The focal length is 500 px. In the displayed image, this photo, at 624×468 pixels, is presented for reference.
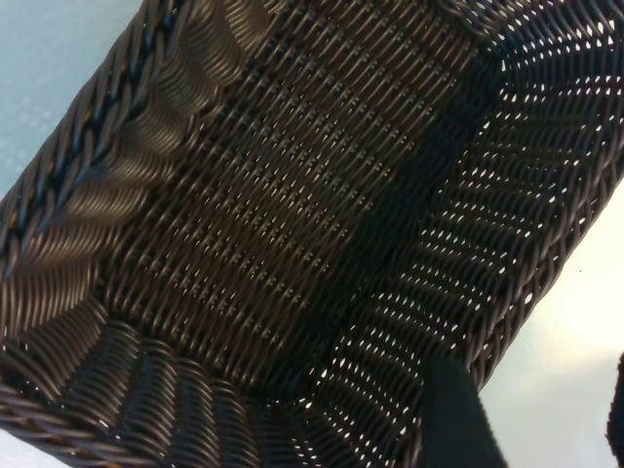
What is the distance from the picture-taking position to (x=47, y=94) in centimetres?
22.2

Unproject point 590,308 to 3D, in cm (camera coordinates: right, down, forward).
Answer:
(16.9, 5.4, 31.5)

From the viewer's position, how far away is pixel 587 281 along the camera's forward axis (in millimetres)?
311

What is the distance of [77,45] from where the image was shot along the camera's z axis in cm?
22.3

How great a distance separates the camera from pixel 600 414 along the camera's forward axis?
1.097 feet

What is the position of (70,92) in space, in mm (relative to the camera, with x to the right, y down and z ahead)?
(-110, -57, 225)

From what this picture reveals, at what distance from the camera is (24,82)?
8.62 inches

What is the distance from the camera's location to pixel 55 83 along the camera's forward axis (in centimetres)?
22.3

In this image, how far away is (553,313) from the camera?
0.311m

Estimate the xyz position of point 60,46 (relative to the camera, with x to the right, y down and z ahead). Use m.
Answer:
(-0.112, -0.076, 0.221)

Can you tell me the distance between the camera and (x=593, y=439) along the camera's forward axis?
0.336 metres

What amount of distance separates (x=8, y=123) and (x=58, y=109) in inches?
0.84

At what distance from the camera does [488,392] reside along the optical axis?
31.1 cm

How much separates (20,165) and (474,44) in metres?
0.226
